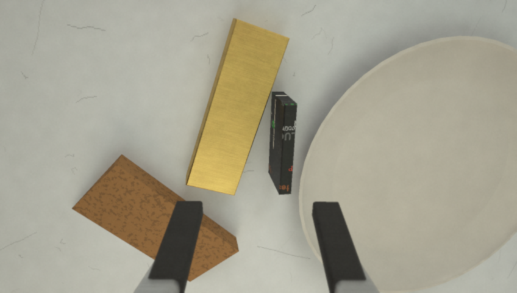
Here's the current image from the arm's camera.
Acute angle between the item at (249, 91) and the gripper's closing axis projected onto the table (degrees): 71
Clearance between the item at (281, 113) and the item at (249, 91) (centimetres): 0.5
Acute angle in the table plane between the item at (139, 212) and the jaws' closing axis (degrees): 45
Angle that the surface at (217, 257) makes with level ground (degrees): 18
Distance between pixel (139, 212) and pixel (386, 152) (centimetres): 19.3
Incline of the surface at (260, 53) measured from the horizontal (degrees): 0
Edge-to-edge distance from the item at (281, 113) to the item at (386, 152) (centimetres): 1.2
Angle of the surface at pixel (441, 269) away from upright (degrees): 63
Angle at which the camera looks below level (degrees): 67
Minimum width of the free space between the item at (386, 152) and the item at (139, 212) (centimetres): 5.2
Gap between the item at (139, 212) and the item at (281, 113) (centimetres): 5.8
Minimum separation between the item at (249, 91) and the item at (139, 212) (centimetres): 1.6
